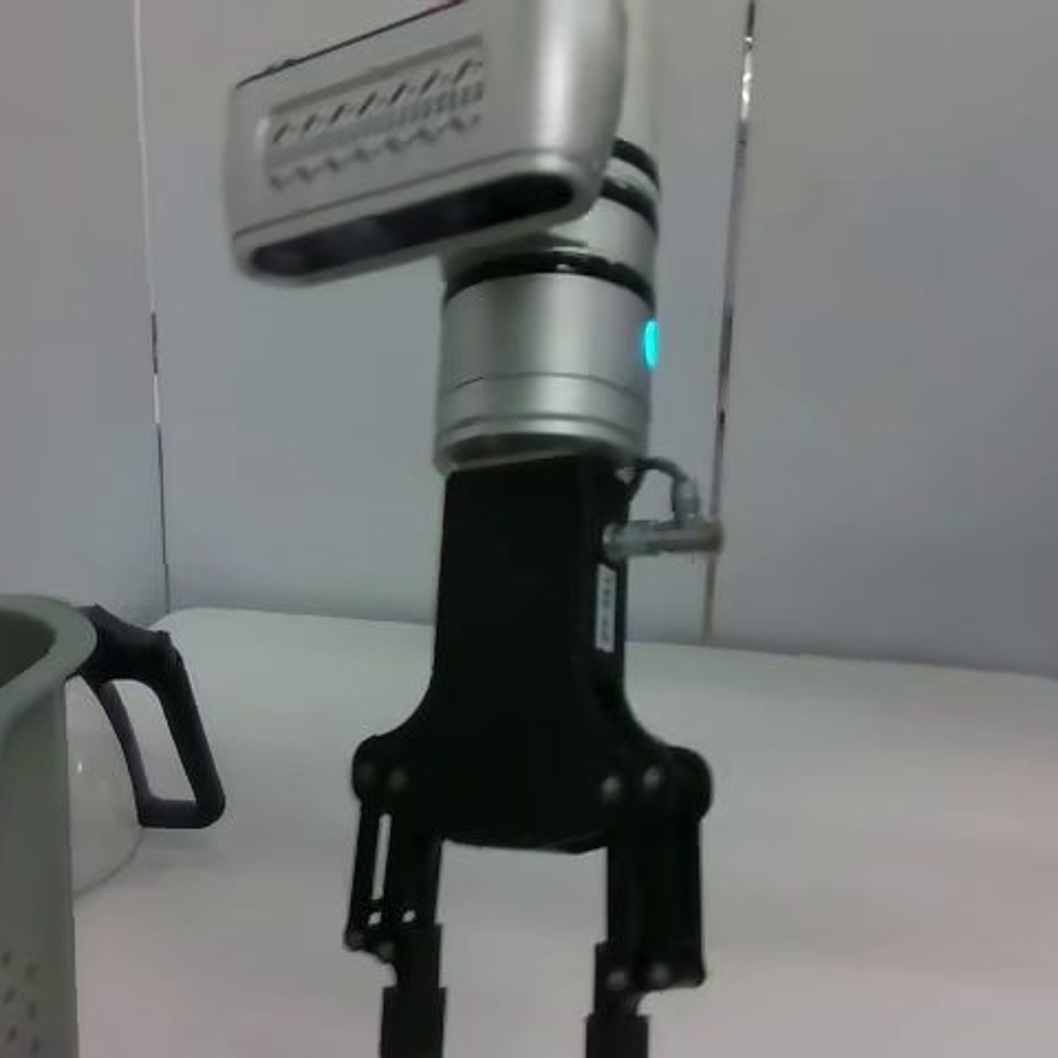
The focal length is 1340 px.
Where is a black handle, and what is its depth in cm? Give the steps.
Pixel: (128, 651)
Opposite edges: (107, 611), (196, 827)
Size in pixels = sqrt((196 - 107)^2 + (827 - 611)^2) = 234 px
Actual size ≈ 10.7 cm
Depth = focal length * actual size / size in pixels = 1340 * 10.7 / 234 = 61.3 cm
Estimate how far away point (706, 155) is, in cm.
81.3
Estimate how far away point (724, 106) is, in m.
0.804
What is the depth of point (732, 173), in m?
0.813
